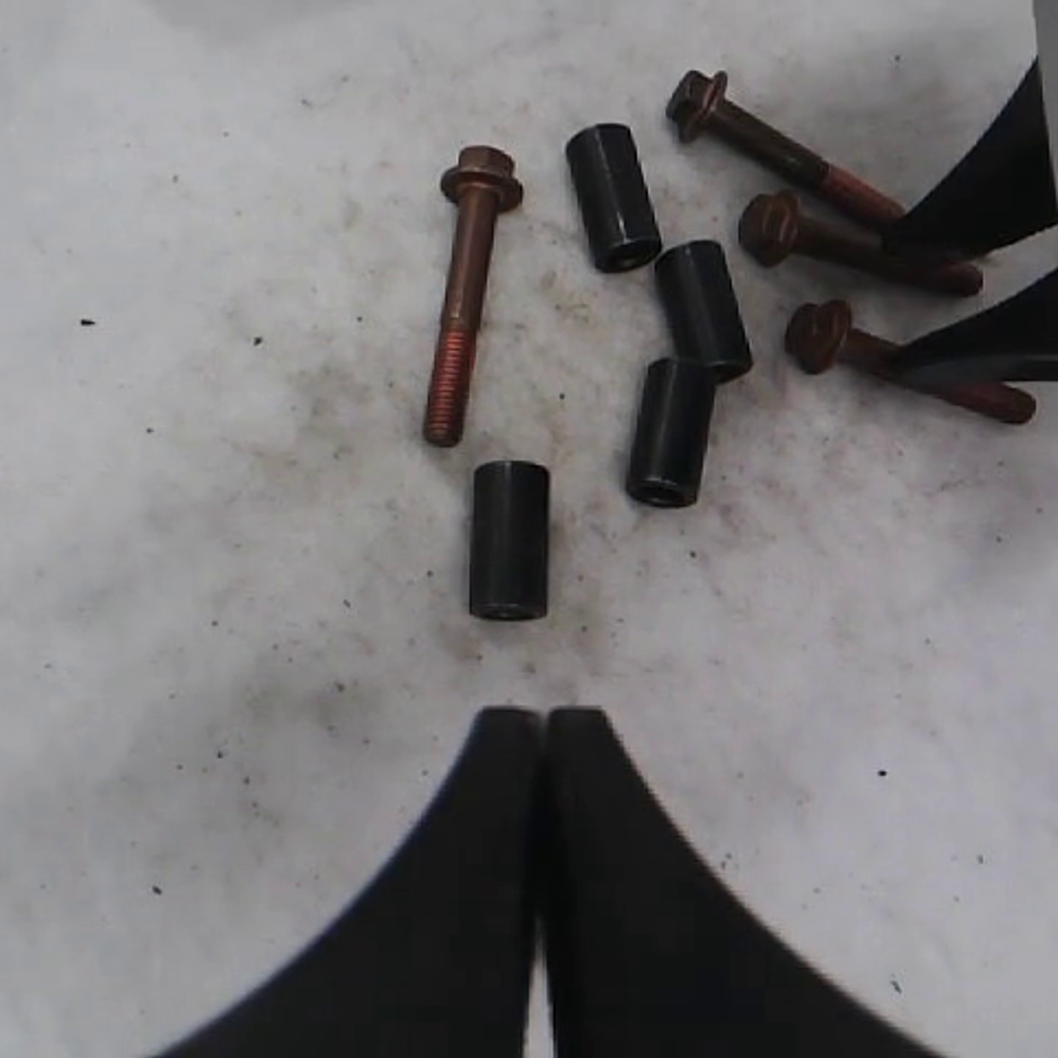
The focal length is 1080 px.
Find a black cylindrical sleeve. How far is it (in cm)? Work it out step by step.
Location: (519, 538)
Opposite edges: (510, 461), (510, 620)
Span in pixels = 620 - 461 = 159 px
Actual span ~ 3.5 cm
Depth = focal length * actual span / span in pixels = 1080 * 3.5 / 159 = 23.8 cm
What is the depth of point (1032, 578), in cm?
29.4
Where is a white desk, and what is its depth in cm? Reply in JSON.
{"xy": [78, 662], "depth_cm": 21.9}
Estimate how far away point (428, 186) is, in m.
0.28
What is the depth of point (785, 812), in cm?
25.4
